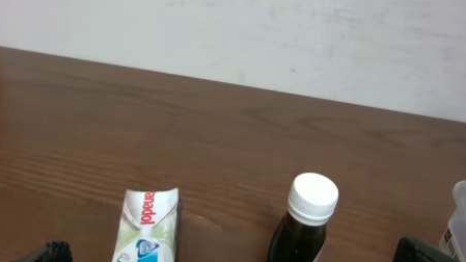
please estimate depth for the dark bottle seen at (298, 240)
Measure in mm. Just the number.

220

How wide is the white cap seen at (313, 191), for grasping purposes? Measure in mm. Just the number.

28

